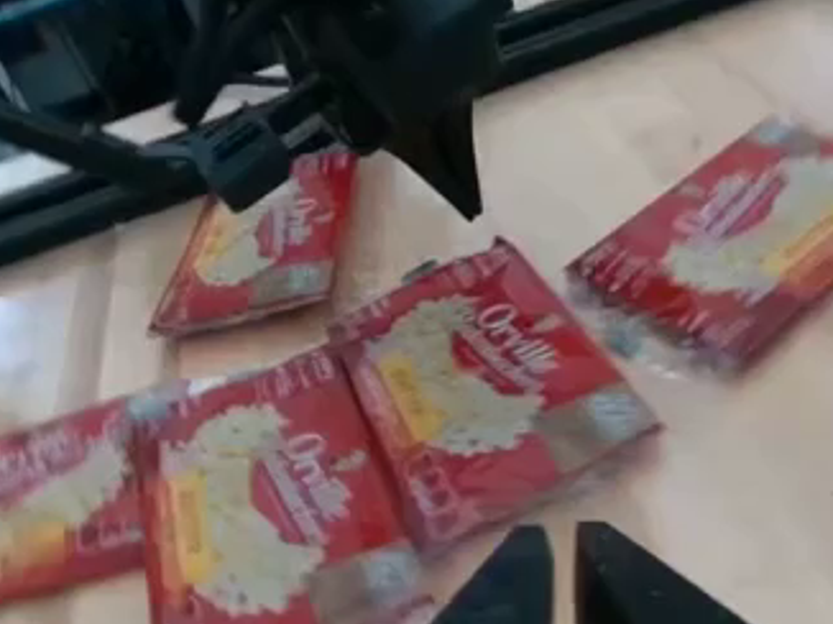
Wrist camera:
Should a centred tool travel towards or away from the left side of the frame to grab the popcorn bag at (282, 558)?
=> Towards.
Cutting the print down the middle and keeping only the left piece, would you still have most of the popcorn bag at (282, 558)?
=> Yes.
